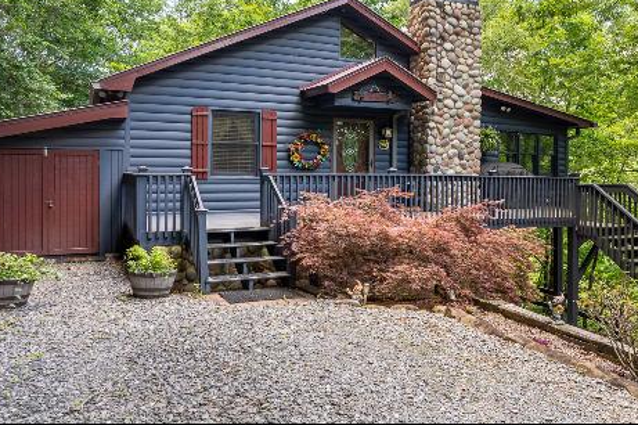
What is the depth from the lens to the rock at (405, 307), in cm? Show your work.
Opposite edges: (389, 306), (418, 308)
Actual span across the view ≈ 35.9 cm
Span in pixels = √((418 - 389)² + (308 - 306)²) = 29 px
Focal length ≈ 570 px
Depth = focal length · actual span / span in pixels = 570 · 35.9 / 29 = 705.6 cm
